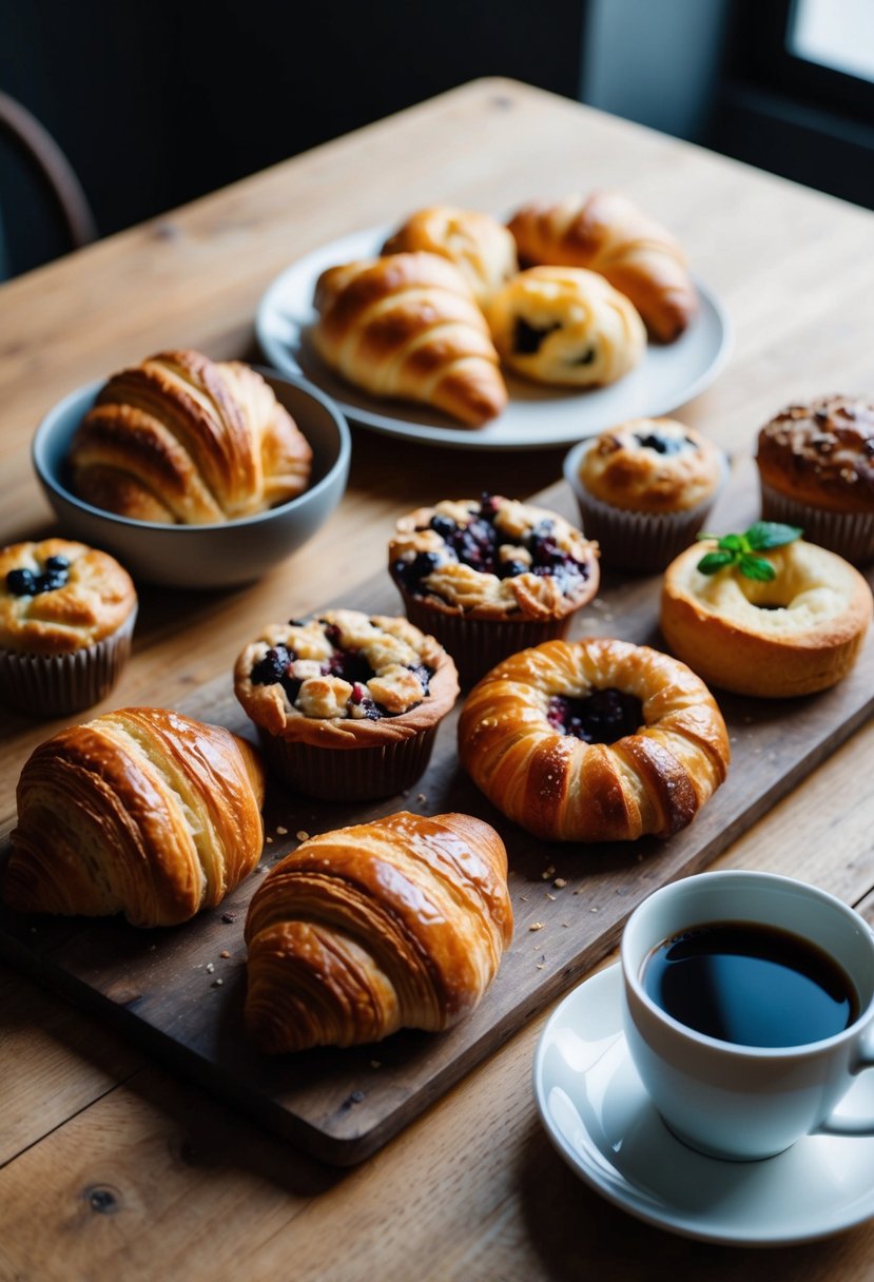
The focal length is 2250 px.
Find which of the berry muffin at (x=346, y=702) and the white ceramic plate at (x=524, y=404) lies farther from the camera.
white ceramic plate
For the point at (x=781, y=322) and the point at (x=51, y=833), how much farther from the camera is the first in centimetres? Round it. Just the number.
42
Is the point at (x=330, y=1029) further away from the camera than the gray ceramic bowl? Reply YES or NO.
NO
